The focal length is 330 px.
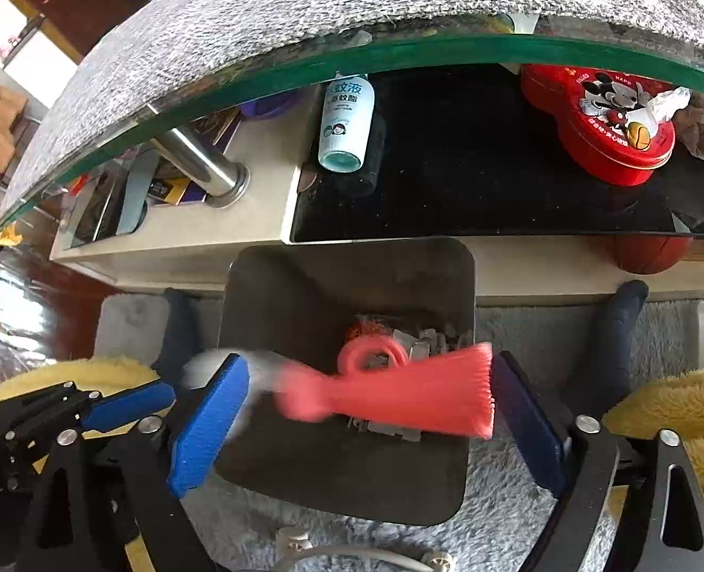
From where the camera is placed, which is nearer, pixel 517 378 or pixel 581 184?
pixel 517 378

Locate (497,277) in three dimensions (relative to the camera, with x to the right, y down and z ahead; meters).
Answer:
(0.170, -0.009, 0.360)

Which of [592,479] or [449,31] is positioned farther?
[449,31]

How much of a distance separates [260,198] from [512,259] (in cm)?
28.6

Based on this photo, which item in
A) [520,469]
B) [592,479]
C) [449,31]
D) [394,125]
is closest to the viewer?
[592,479]

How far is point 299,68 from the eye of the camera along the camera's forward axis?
0.085 meters

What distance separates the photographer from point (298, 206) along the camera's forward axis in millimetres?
275

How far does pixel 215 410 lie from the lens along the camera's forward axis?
3.44 inches

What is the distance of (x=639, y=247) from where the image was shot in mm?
223

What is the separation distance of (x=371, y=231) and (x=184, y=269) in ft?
0.913

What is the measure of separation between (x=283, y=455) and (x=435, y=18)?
9.80 inches

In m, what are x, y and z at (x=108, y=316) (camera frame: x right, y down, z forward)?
(-0.599, 0.083, 0.643)

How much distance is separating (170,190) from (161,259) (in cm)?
8.7

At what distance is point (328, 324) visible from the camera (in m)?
0.227

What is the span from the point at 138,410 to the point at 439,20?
215mm

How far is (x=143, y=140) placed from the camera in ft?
0.394

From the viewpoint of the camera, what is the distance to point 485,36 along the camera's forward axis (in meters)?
0.065

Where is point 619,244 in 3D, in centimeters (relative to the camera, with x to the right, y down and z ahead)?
(27.4, -3.9, 25.4)

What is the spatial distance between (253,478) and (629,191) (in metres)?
0.367

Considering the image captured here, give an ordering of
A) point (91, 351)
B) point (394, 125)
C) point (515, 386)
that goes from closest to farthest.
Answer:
point (515, 386) → point (394, 125) → point (91, 351)

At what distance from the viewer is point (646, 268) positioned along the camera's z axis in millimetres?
244

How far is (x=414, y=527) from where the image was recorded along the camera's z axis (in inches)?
13.68

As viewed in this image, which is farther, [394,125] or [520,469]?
[520,469]
